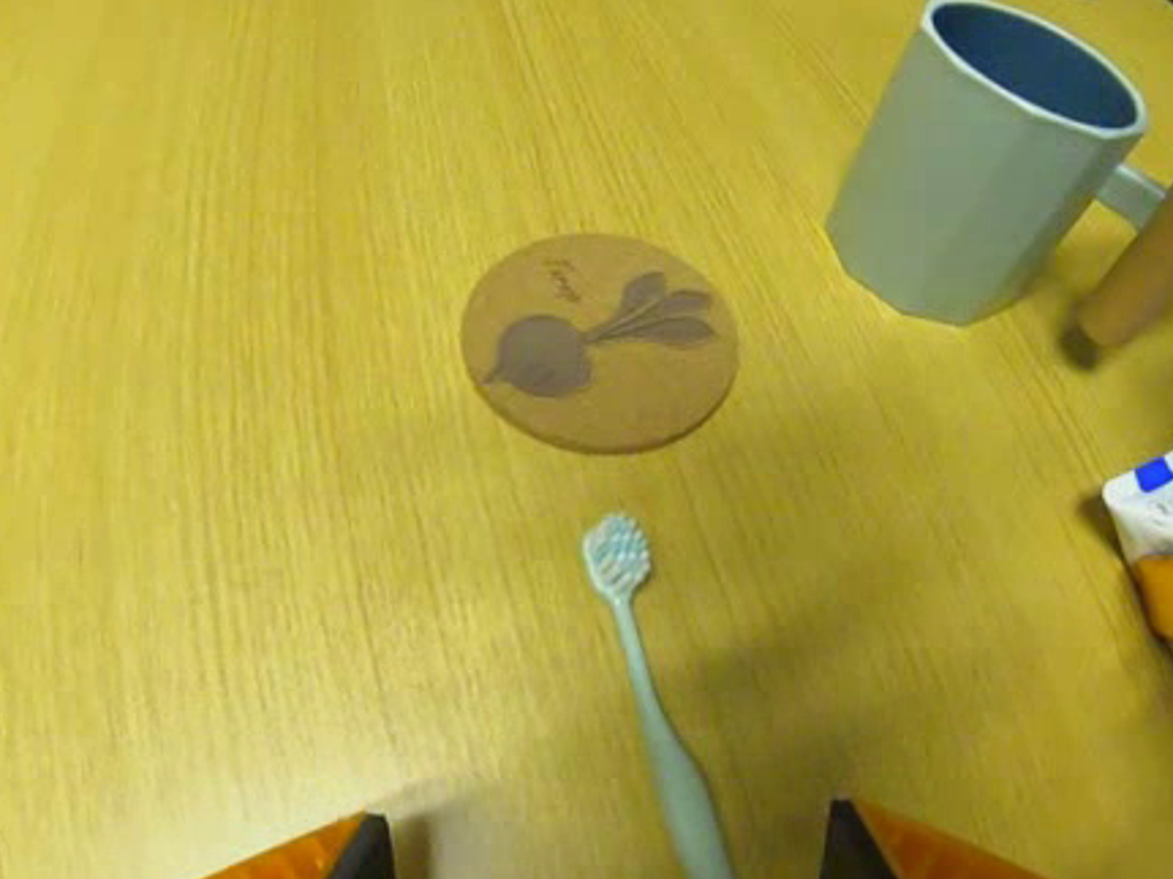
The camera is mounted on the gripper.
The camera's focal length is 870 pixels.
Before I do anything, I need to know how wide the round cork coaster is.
7.9 centimeters
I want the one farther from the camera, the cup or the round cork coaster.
The round cork coaster
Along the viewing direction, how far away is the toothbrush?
21.3 centimeters
